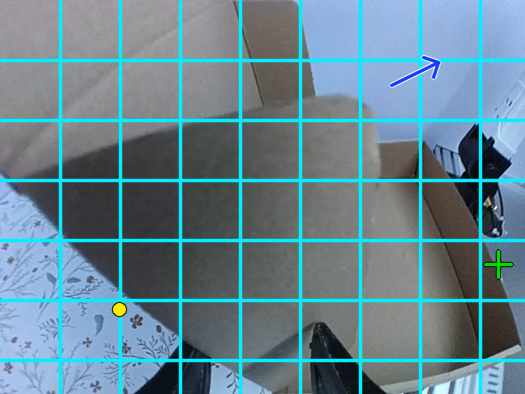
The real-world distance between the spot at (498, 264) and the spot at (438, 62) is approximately 0.414 m.
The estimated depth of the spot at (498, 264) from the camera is 0.333 m.
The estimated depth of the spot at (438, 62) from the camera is 0.464 m.
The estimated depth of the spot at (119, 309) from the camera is 0.286 m.
